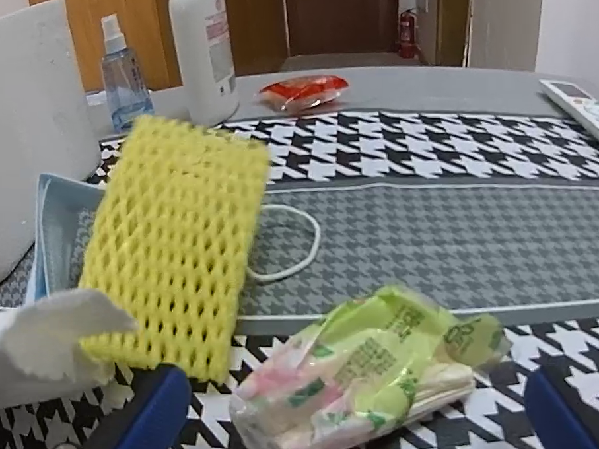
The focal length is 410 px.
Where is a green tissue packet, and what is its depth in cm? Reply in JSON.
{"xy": [362, 383], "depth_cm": 11.7}
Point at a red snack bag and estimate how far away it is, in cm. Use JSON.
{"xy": [305, 92], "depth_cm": 34.0}
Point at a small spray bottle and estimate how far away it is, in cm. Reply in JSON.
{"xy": [124, 80], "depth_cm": 34.0}
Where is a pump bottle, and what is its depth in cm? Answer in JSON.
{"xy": [203, 45], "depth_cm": 29.9}
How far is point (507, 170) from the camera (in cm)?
26.6
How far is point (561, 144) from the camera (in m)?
0.30
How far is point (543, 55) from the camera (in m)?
1.11
